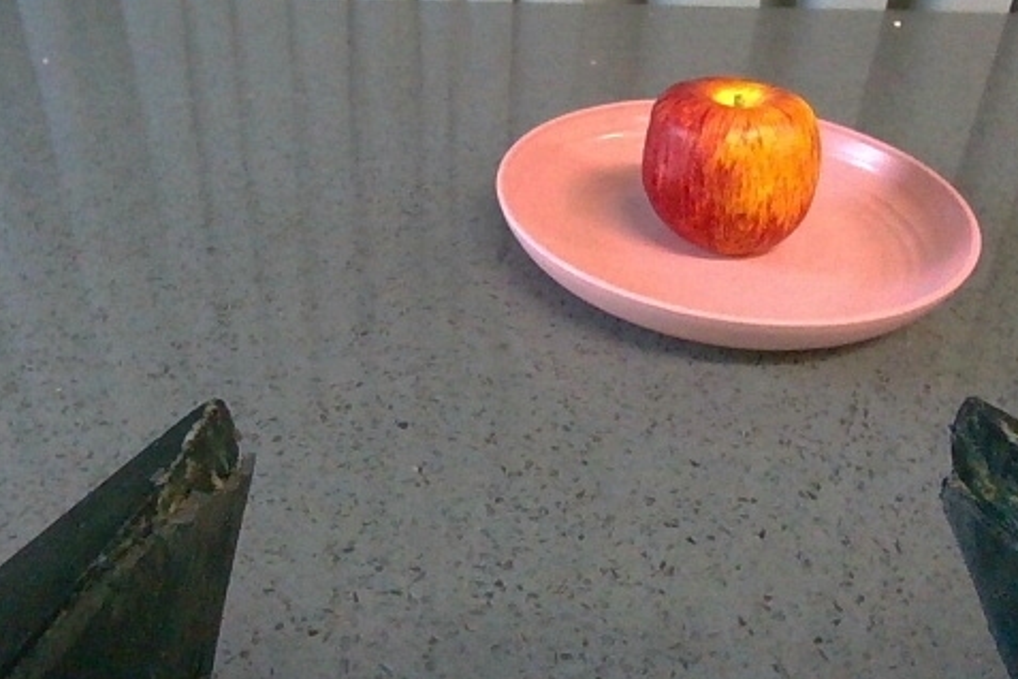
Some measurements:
1. How wide do my fingers need to spread to hold the apple at 733,165?
0.069 metres
2. What distance separates the apple at 733,165 from the plate at 568,208?
0.085 metres
3. For my depth test, please say which of the plate at 568,208 and the apple at 733,165 is the farther object.
the plate
